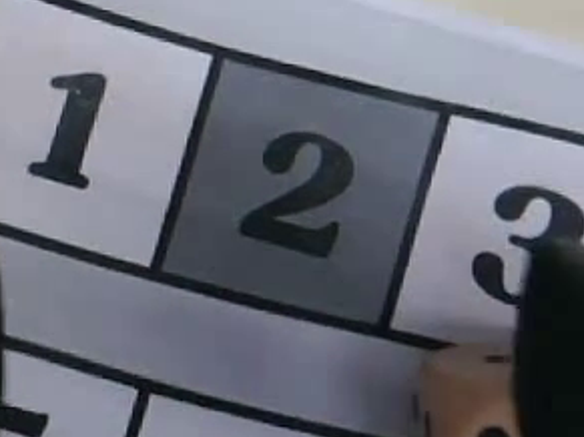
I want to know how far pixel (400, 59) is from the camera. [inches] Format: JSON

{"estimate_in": 7.6}

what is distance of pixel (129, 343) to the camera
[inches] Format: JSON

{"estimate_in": 7.8}

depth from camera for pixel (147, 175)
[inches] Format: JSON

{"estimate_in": 7.6}

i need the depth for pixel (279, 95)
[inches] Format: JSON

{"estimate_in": 7.6}

